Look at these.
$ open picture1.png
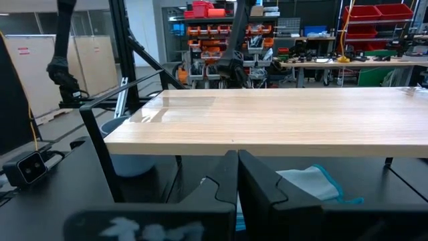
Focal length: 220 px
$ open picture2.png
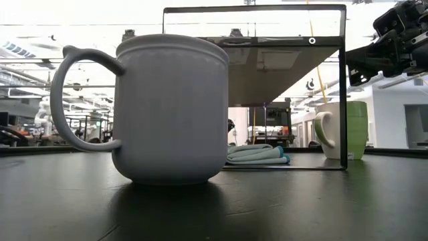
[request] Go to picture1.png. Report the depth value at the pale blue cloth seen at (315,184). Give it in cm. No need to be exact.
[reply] about 34 cm
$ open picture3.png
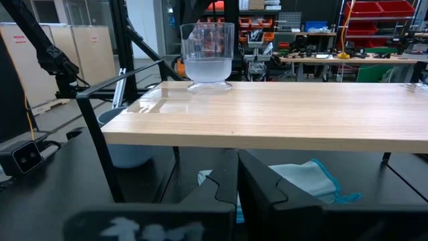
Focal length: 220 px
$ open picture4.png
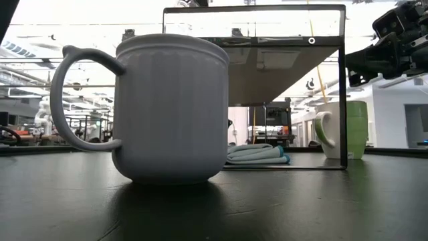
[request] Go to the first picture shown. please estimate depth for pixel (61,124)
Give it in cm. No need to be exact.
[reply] about 279 cm
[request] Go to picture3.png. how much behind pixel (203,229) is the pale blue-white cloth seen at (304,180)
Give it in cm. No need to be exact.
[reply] about 30 cm
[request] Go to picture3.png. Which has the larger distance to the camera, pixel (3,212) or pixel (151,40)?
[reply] pixel (151,40)
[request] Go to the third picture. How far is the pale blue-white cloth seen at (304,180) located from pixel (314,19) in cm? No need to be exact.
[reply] about 398 cm
